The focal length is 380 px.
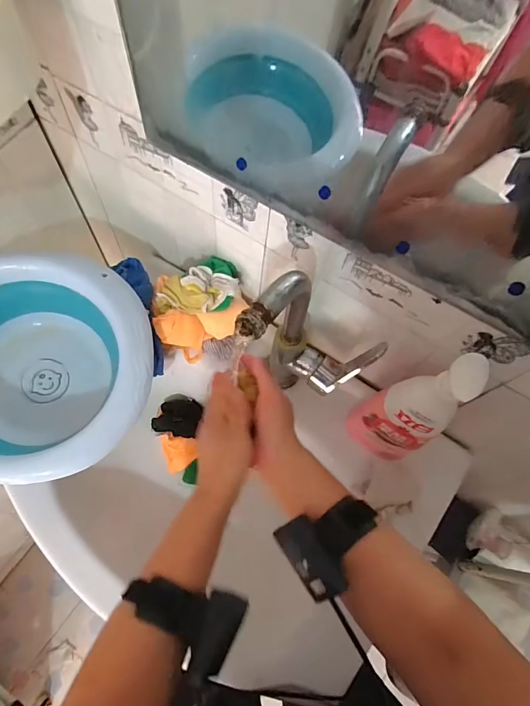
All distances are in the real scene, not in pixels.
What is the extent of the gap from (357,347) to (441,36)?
44.02 inches

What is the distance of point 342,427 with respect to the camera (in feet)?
1.78

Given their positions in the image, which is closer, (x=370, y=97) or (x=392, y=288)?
(x=392, y=288)

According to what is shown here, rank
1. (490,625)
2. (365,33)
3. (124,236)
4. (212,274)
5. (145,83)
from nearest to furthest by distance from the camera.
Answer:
(490,625)
(145,83)
(212,274)
(124,236)
(365,33)

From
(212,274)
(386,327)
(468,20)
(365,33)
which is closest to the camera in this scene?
(386,327)

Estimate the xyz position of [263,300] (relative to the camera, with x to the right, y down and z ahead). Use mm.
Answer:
(-4, -39, 324)

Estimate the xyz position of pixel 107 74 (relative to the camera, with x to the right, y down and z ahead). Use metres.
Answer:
(-0.162, -0.272, 0.416)

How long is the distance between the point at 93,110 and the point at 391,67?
1.10 metres

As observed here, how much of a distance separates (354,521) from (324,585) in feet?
0.20

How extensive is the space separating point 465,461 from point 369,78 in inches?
49.52

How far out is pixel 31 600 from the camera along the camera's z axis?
1.03 metres

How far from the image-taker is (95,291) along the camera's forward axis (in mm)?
494

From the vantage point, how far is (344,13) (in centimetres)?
122.2

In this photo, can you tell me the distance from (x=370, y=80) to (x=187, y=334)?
119.3 cm

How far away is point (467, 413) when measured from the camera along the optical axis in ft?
1.62

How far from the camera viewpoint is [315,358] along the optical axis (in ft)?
1.59

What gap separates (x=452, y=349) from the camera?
0.43 meters

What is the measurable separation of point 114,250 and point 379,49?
104.5 centimetres

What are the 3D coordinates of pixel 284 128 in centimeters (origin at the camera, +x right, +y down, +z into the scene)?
(2.4, -36.4, 71.5)

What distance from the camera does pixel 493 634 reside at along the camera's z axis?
0.25 m

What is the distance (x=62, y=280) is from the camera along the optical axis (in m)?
0.49

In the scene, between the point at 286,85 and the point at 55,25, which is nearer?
the point at 55,25

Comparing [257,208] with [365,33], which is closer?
[257,208]
